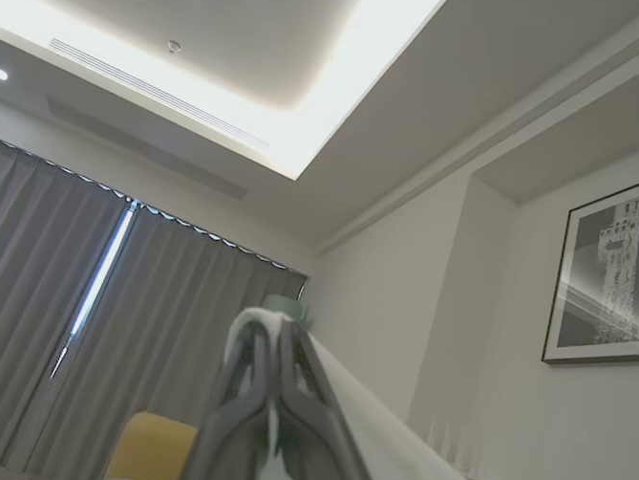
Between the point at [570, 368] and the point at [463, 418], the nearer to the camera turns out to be the point at [570, 368].
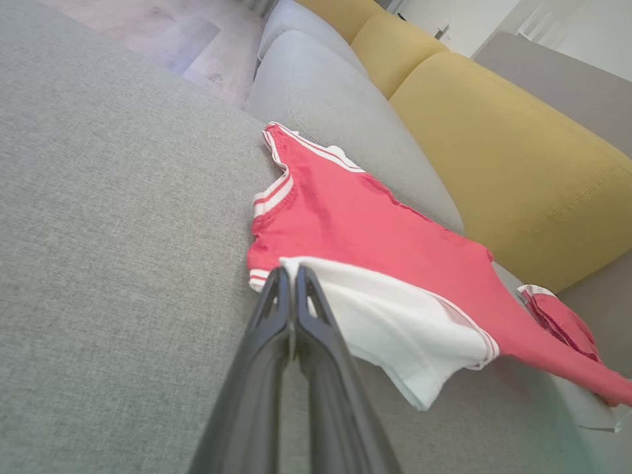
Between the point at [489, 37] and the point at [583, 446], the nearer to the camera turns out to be the point at [583, 446].
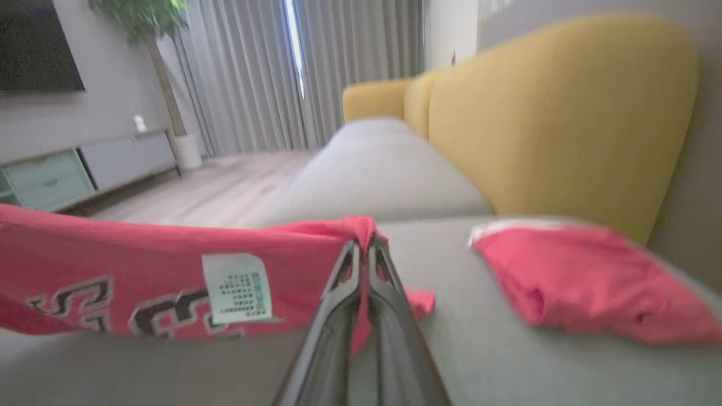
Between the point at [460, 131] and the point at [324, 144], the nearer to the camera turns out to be the point at [460, 131].
